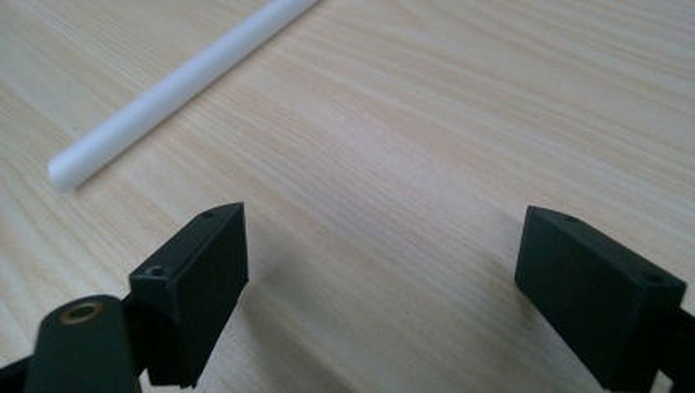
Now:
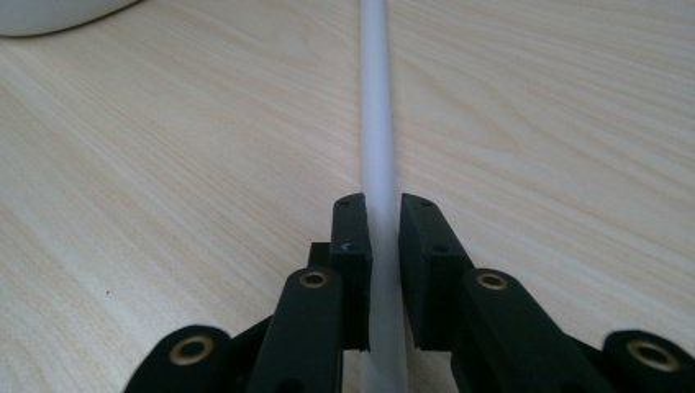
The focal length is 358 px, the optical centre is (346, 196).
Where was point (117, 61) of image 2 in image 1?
out of view
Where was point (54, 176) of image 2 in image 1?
[32, 53]
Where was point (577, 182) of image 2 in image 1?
[470, 48]
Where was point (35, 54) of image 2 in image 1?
out of view
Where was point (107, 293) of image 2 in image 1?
[74, 129]
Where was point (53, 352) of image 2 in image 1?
[31, 165]
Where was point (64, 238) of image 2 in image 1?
[40, 94]
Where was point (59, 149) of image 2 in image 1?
[36, 35]
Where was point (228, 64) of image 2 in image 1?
out of view
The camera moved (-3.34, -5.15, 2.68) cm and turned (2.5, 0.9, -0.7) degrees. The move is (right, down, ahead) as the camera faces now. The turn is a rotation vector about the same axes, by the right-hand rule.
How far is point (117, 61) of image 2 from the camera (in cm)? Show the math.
In image 1: out of view, so can't triangulate
Estimated depth: about 16.8 cm
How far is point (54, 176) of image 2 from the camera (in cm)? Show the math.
In image 1: (32, 53)
Lens distortion: small
Corrected for the turn = (32, 53) rotated by (-2.5, -0.9, 0.7) degrees = (29, 65)
Shift in y = 65 - 176 = -111 px
Pixels from centre = 65 - 196 = -131 px
Depth = (focal length * move down - pixels from centre * move ahead) / shift = (358 * (-5.15) - (-131) * 2.68) / (-111) = (-1843.7 - (-351.08)) / (-111) = -1492.62 / (-111) = 13.4 cm
